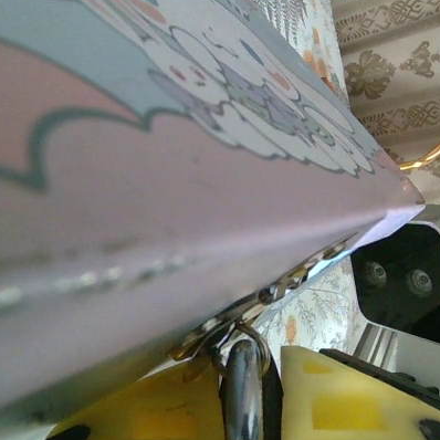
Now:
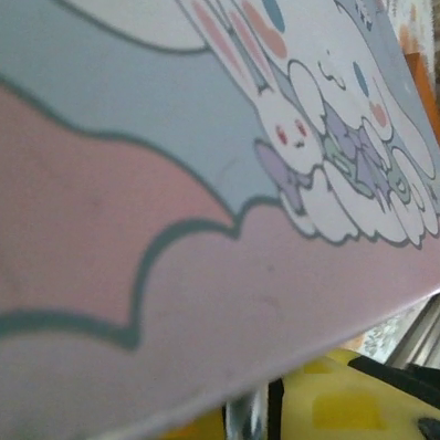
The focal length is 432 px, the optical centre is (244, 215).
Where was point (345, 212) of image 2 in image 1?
moved
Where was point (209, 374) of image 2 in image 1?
moved
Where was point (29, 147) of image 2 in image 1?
out of view
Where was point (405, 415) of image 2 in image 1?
on the gripper
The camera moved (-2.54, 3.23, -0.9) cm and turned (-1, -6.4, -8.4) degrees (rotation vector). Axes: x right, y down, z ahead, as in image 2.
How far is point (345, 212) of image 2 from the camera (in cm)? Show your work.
In image 1: it moved, so can't triangulate
Estimated depth ≈ 10.4 cm
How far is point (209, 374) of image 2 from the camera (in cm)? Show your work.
In image 1: it moved, so can't triangulate
Estimated depth ≈ 5.8 cm
